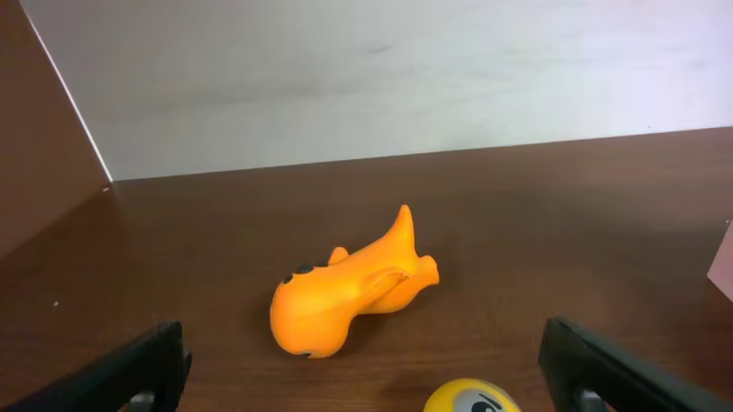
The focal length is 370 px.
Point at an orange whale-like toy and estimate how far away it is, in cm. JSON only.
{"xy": [370, 280], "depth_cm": 28.2}
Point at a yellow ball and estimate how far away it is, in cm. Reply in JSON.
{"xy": [466, 395], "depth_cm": 19.4}
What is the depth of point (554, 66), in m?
0.539
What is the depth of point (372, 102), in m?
0.586
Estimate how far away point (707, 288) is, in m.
0.304
